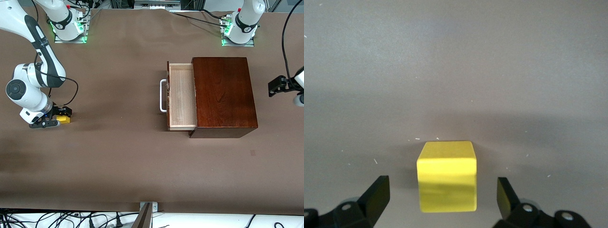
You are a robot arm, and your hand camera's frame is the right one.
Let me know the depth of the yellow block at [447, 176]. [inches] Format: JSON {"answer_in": 6.1}
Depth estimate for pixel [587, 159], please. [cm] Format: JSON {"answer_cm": 20.2}
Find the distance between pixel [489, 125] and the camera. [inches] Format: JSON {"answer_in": 7.7}
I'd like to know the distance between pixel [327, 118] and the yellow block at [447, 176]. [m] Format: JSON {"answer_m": 0.145}
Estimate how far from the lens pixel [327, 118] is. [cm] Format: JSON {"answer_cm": 19.6}
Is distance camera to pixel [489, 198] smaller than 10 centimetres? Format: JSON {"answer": false}
